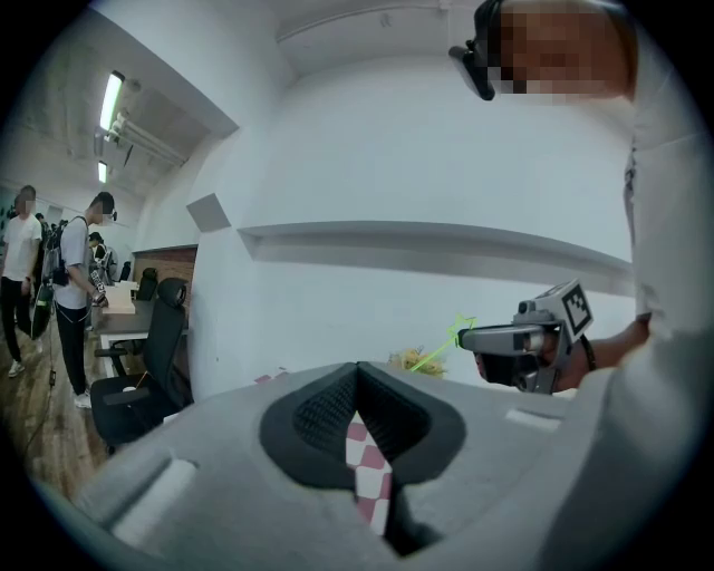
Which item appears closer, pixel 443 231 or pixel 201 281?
pixel 443 231

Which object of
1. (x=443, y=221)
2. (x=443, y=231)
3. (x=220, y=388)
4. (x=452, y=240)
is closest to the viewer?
(x=443, y=221)

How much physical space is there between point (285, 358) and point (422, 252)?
86.9cm

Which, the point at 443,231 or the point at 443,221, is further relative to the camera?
the point at 443,231

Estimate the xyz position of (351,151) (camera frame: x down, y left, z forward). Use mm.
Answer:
(-612, 26, 644)

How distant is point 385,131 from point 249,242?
3.126 feet

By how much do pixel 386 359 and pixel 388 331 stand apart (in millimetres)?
124

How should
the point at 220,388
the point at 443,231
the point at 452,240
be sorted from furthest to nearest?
the point at 220,388, the point at 452,240, the point at 443,231

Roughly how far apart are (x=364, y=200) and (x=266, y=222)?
19.23 inches

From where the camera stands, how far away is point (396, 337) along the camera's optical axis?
0.689m

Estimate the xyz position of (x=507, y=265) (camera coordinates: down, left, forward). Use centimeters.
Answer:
(-8.5, -64.4, 58.4)

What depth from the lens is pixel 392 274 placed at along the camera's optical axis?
718 mm

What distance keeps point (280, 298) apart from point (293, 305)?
0.320ft

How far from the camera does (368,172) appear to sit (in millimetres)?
611

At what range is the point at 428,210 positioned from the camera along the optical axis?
53.6 centimetres

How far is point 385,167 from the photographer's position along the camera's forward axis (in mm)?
593

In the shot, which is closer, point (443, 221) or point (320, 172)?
point (443, 221)

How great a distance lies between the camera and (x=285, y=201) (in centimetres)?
71.4

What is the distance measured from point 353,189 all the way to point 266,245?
2.082ft

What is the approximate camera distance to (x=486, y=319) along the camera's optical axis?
592 millimetres

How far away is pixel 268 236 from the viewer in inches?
36.43

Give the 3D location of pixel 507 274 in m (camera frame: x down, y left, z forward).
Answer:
(-0.046, -0.640, 0.582)

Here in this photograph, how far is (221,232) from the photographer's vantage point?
0.805 meters
